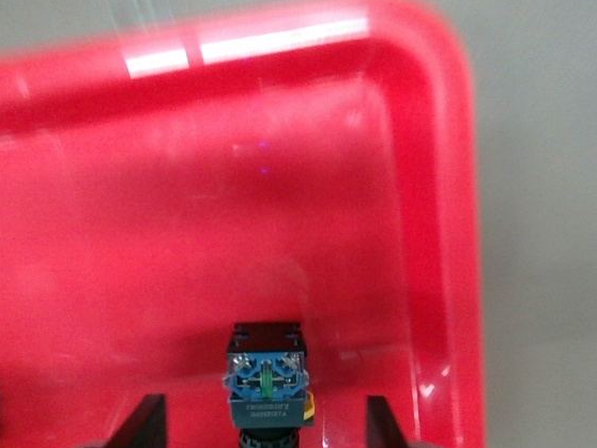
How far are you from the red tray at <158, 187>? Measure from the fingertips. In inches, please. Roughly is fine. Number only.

4

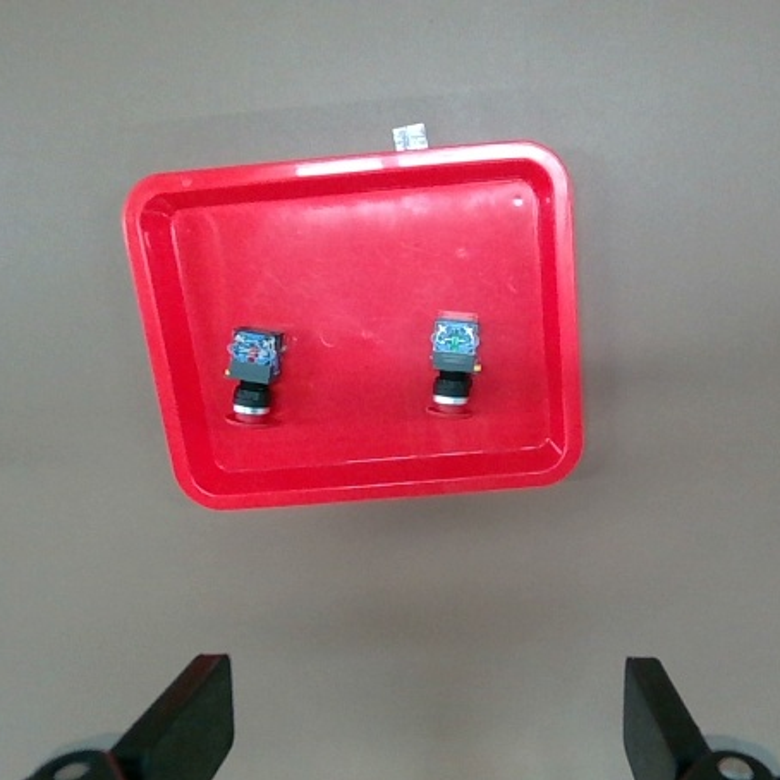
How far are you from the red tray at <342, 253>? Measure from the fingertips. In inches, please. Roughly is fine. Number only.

16

